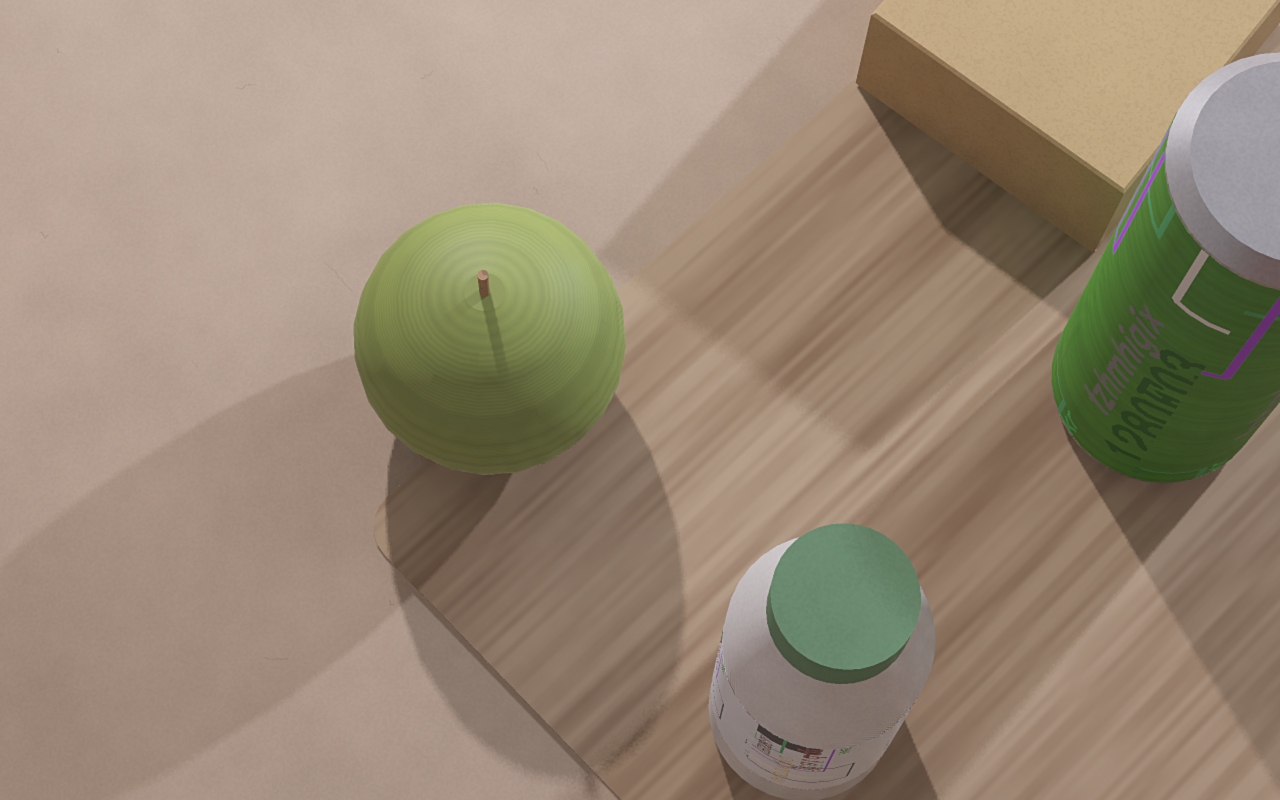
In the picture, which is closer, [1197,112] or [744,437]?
[1197,112]

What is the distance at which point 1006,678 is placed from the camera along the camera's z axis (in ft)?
1.877

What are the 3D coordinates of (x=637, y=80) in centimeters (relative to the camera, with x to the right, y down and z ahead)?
(-0.1, -8.5, 62.5)

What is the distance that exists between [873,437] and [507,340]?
0.107 m

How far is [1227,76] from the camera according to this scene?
47.9cm

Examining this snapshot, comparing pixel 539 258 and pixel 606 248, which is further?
pixel 606 248

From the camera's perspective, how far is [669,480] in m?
0.587

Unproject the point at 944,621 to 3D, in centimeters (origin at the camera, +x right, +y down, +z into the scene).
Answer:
(7.4, 5.4, 57.7)

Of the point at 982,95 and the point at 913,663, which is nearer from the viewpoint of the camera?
the point at 913,663

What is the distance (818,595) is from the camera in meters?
0.469

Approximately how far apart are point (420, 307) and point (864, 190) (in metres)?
0.136

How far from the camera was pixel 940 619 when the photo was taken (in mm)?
577

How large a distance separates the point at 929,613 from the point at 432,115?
0.206 m

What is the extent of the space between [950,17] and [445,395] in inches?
6.38

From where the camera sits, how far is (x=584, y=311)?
21.48 inches

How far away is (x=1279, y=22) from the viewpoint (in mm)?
631

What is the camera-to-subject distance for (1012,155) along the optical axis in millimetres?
597
